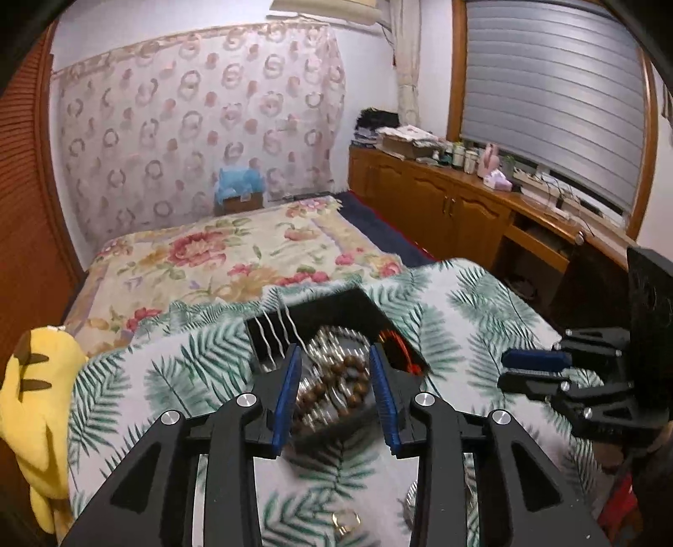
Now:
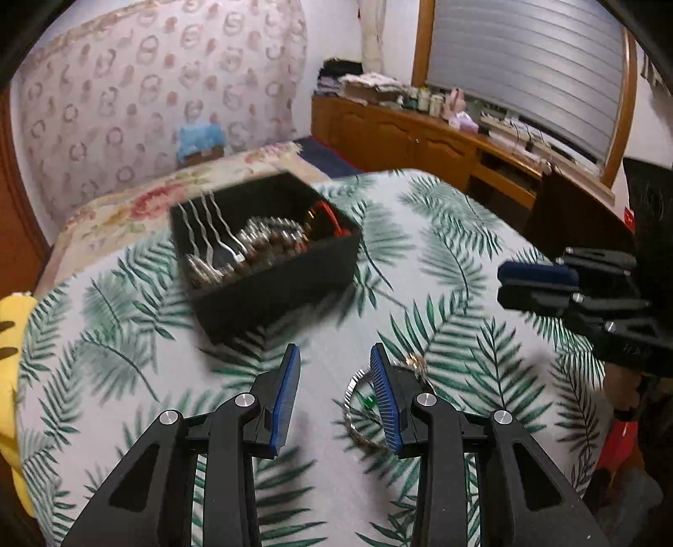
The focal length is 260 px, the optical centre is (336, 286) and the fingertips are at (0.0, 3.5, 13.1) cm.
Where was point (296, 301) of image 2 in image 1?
[368, 420]
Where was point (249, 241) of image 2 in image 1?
[324, 361]
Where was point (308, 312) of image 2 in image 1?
[377, 428]
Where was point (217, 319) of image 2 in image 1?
[307, 441]
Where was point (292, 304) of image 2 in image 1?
[364, 421]
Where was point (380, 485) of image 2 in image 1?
out of view
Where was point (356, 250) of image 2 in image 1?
[423, 382]
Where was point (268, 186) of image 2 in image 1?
[338, 302]
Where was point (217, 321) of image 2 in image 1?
[306, 441]
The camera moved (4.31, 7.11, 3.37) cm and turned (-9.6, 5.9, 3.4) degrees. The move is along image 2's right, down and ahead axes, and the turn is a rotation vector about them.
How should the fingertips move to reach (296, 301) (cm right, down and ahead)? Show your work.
Match in image 1: (368, 420)
Lens distortion: too large to triangulate
Depth by eye ≈ 19.2 cm
Right of the camera = (x - centre x) × depth / focal length = (296 - 336) × 19.2 / 260 = -3.0 cm
Down from the camera = (y - centre y) × depth / focal length = (301 - 286) × 19.2 / 260 = 1.1 cm
Offset = (right, down, depth) - fingertips = (-3.0, 1.1, 19.2) - (0.0, 3.5, 13.1) = (-3.0, -2.4, 6.1) cm
Between the fingers? no
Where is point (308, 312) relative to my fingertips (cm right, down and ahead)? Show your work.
Match in image 1: (377, 428)
Lens distortion: too large to triangulate
Depth by eye ≈ 19.9 cm
Right of the camera = (x - centre x) × depth / focal length = (308 - 336) × 19.9 / 260 = -2.1 cm
Down from the camera = (y - centre y) × depth / focal length = (312 - 286) × 19.9 / 260 = 2.0 cm
Offset = (right, down, depth) - fingertips = (-2.1, 2.0, 19.9) - (0.0, 3.5, 13.1) = (-2.1, -1.5, 6.8) cm
Between the fingers? no
